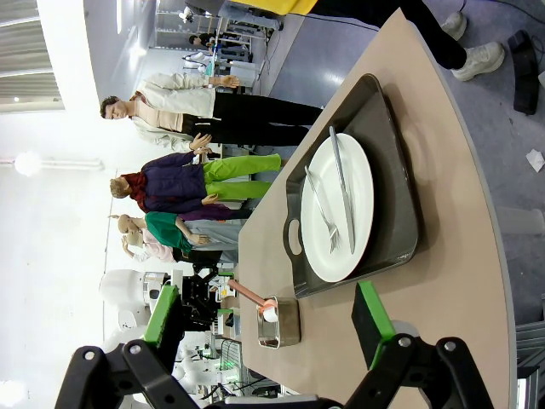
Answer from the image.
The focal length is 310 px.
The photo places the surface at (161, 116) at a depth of 7.0 ft.
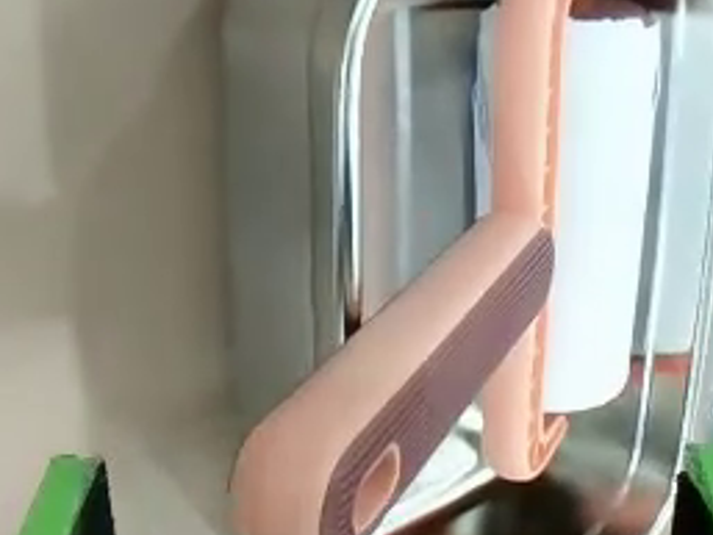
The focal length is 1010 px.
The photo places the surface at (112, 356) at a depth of 0.7 ft.
